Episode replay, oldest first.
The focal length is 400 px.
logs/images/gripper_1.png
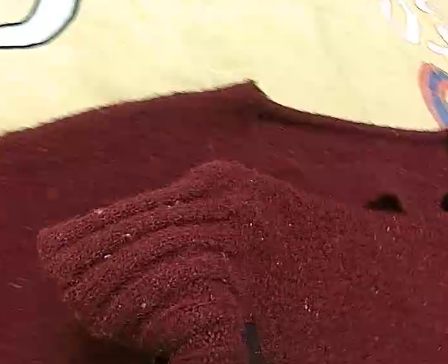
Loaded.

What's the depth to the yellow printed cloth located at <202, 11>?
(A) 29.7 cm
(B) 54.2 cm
A
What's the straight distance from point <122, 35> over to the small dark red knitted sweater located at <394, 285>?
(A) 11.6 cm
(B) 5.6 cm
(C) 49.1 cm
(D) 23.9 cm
D
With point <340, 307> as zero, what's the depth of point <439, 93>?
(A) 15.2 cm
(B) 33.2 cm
A
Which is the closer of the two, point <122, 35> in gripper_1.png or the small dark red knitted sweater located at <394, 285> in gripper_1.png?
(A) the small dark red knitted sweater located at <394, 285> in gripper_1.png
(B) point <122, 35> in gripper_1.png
A
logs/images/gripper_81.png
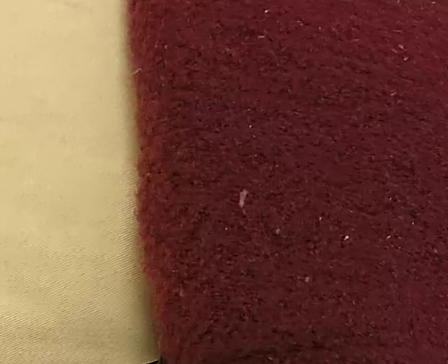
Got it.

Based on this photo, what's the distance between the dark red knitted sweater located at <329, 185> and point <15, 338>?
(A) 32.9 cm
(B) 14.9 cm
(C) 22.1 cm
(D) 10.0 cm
D
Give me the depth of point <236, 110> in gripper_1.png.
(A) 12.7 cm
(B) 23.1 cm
B
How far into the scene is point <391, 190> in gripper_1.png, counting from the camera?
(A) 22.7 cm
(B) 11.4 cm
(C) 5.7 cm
A
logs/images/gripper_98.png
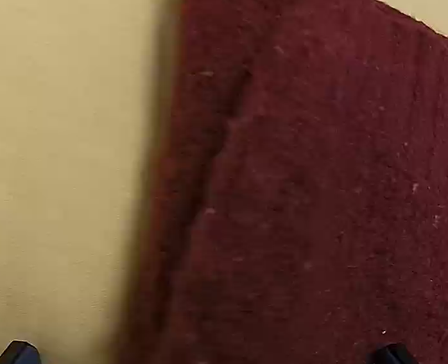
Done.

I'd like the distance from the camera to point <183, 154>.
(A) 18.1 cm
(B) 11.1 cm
B
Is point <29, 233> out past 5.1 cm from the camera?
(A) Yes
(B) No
A
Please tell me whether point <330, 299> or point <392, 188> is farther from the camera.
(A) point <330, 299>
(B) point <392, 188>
B
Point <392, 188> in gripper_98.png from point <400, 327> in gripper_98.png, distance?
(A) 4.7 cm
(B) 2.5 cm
A
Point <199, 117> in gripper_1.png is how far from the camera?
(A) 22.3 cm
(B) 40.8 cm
A
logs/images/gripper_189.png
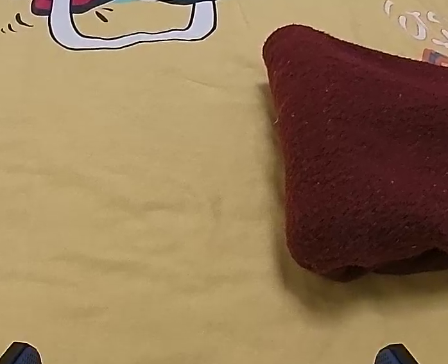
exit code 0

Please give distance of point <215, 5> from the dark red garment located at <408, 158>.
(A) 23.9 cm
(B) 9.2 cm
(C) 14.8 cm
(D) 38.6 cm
D
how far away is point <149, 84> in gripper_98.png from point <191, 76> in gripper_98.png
2.4 cm
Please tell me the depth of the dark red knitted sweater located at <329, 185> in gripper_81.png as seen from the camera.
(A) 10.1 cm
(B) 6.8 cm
A
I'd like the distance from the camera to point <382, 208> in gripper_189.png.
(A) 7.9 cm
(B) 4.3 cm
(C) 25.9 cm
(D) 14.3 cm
C
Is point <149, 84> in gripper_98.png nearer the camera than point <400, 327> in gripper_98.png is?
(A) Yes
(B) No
B
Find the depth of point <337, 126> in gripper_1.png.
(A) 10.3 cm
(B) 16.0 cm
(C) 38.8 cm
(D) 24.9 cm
D
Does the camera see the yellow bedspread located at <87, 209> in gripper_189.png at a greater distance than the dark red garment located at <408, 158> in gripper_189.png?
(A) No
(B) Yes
B
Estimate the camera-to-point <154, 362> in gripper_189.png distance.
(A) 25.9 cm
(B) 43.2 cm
A
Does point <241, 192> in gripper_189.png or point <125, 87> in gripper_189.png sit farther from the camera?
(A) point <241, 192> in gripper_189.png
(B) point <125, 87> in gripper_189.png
B
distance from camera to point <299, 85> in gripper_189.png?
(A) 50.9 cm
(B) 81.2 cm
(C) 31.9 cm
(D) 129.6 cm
C
